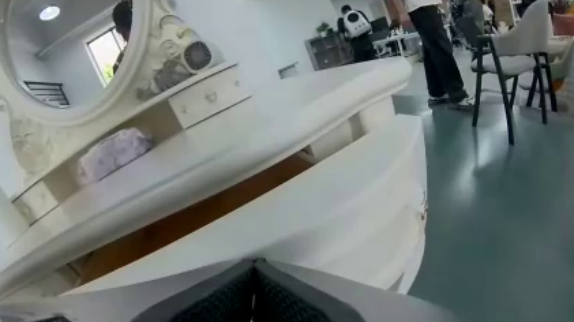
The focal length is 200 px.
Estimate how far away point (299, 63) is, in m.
3.236
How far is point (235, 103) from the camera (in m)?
0.433
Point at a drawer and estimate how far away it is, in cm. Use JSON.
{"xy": [221, 90], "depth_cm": 41.7}
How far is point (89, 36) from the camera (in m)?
2.836
